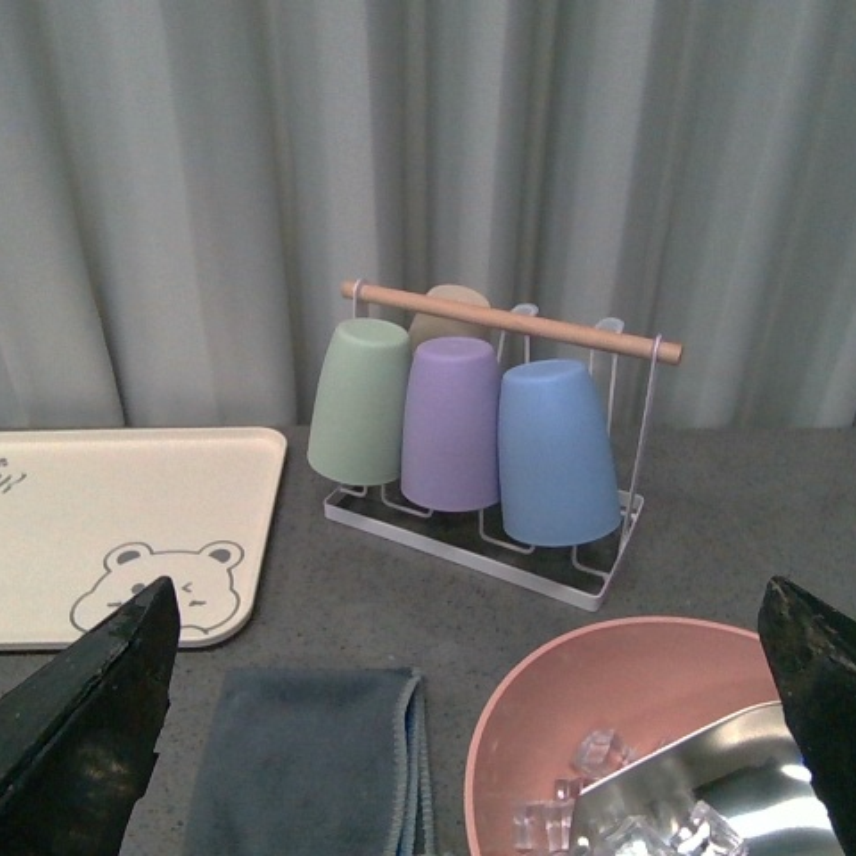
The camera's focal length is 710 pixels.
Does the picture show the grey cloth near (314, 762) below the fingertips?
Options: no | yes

yes

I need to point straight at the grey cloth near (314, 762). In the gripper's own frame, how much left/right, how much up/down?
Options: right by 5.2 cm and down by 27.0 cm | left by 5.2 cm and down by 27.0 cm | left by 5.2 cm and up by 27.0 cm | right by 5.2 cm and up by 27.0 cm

left by 5.2 cm and down by 27.0 cm

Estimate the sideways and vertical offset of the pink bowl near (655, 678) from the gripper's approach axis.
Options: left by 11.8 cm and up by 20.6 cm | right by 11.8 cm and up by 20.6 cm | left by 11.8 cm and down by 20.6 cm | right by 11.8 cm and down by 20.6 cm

right by 11.8 cm and down by 20.6 cm

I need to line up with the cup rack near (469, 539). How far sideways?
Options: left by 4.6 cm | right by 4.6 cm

right by 4.6 cm

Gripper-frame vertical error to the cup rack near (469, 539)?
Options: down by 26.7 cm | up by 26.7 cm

down by 26.7 cm

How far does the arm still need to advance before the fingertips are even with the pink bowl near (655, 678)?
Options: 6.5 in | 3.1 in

6.5 in

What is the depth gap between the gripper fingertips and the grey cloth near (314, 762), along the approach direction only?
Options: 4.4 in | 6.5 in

6.5 in

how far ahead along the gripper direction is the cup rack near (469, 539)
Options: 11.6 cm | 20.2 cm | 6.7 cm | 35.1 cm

35.1 cm

